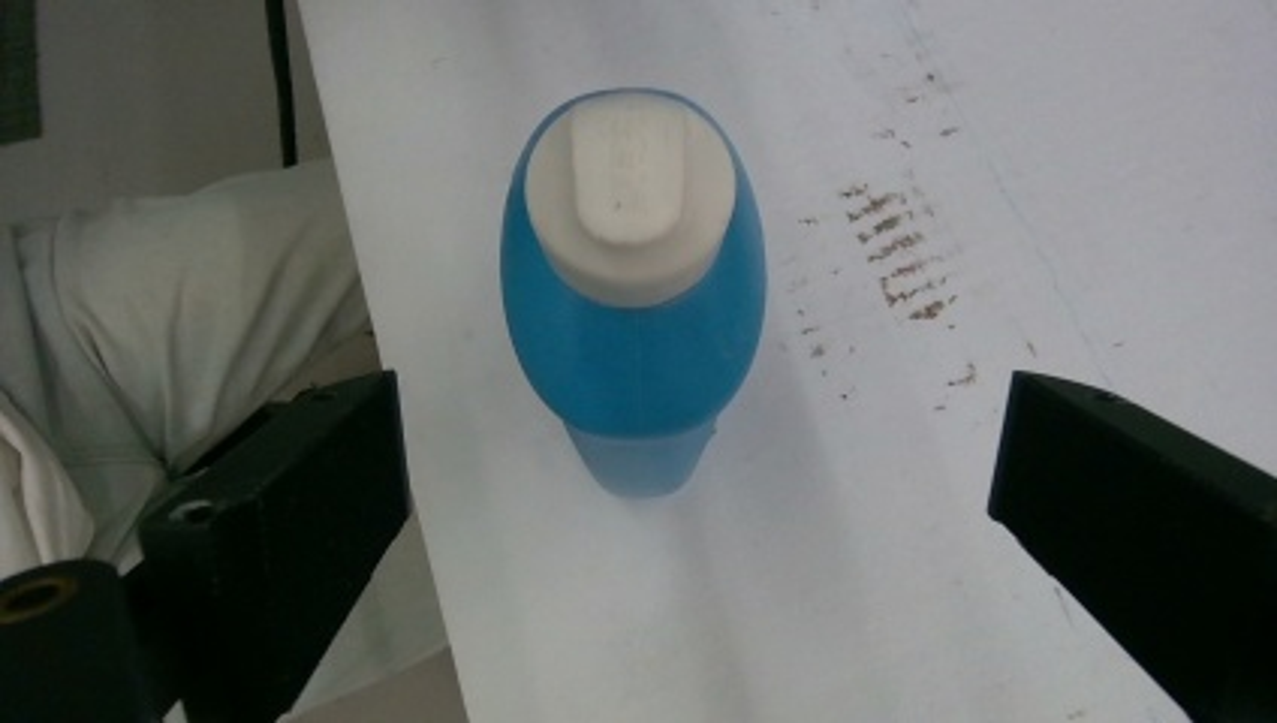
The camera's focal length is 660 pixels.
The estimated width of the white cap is 3 cm.
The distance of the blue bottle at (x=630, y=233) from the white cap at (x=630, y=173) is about 1 cm.
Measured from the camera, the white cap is 9 cm away.
